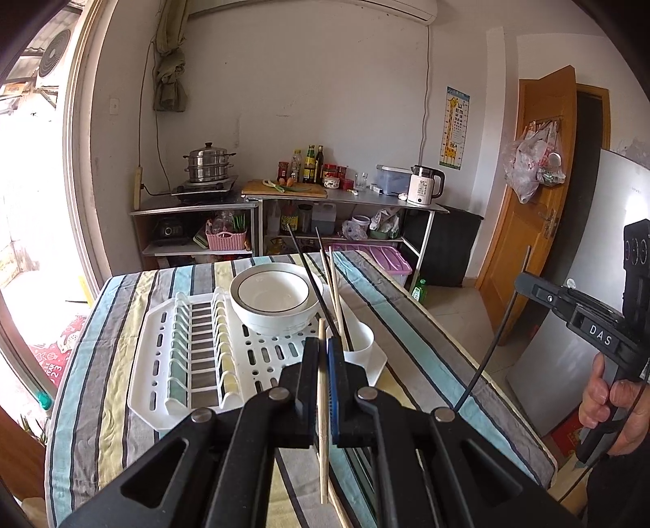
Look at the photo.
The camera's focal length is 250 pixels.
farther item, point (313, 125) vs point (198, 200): Point (313, 125)
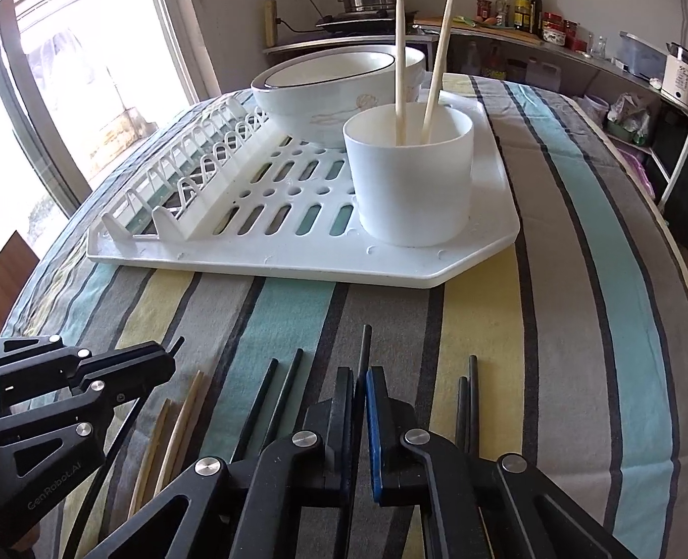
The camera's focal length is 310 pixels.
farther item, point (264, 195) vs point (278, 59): Point (278, 59)
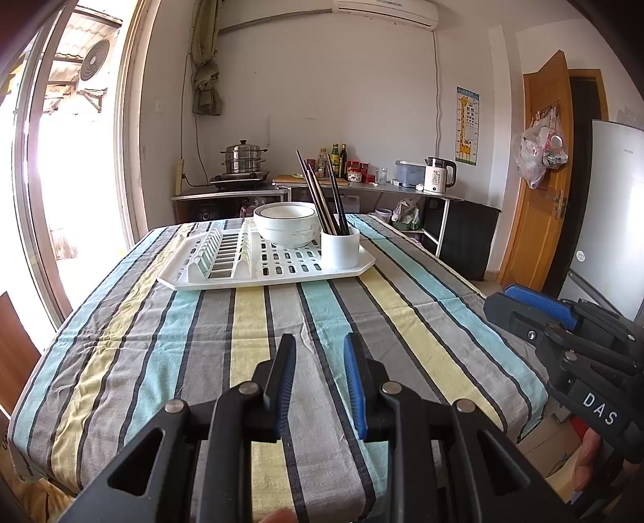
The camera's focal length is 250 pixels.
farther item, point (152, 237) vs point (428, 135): Point (428, 135)
